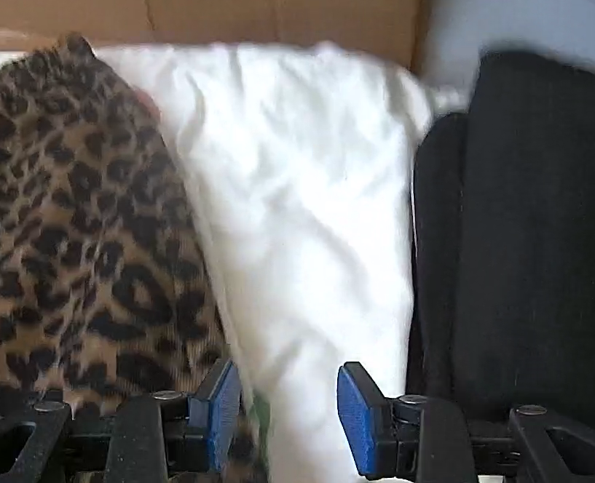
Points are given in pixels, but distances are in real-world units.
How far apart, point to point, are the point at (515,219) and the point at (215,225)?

~179mm.

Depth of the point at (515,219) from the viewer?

~278mm.

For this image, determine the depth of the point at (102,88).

~381mm.

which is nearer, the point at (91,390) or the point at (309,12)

The point at (91,390).

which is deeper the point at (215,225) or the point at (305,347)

The point at (215,225).

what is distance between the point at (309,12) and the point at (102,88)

~179mm.

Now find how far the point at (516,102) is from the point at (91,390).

~323mm.

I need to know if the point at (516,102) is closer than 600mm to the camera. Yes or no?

Yes.

